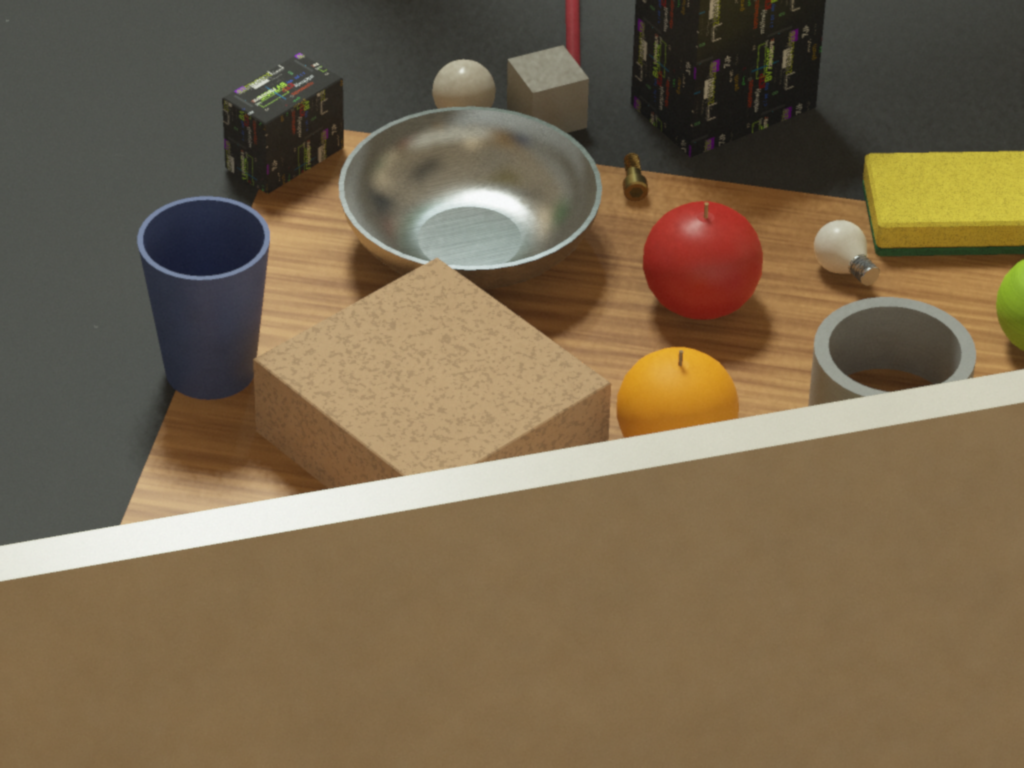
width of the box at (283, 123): 0.3 feet.
